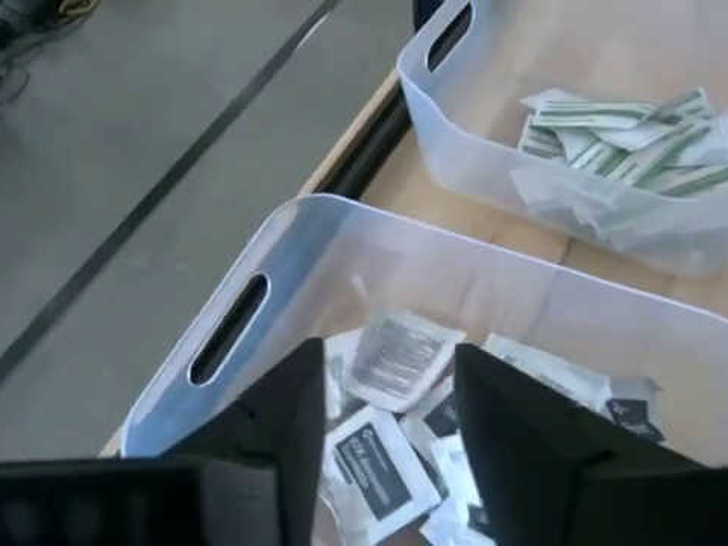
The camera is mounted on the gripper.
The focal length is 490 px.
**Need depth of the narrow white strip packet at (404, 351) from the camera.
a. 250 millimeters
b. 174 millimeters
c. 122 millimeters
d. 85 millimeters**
a

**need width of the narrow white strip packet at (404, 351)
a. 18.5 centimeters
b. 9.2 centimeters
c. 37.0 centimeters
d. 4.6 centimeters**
d

